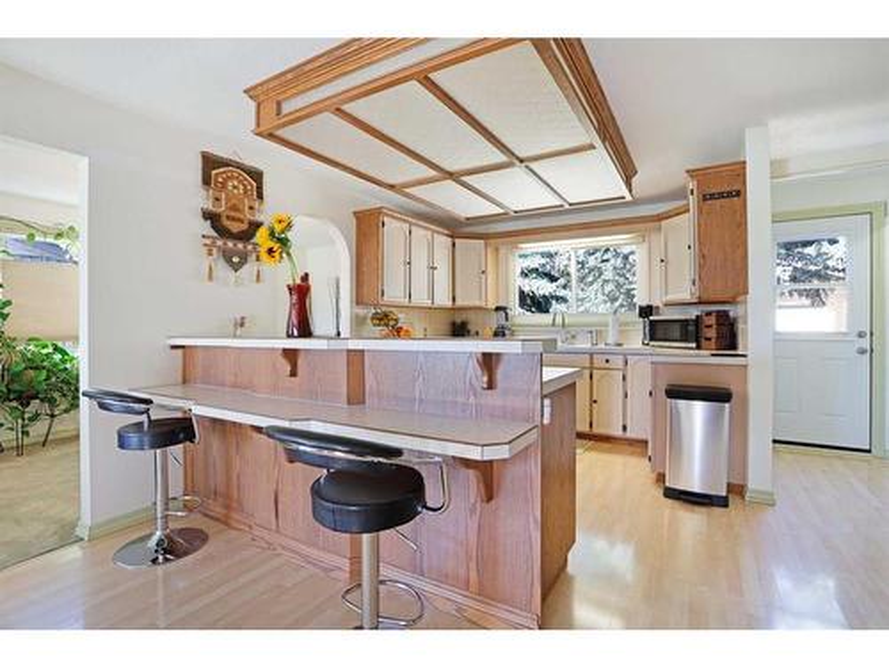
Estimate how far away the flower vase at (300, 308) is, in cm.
248.4
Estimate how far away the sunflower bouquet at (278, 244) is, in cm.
233.8
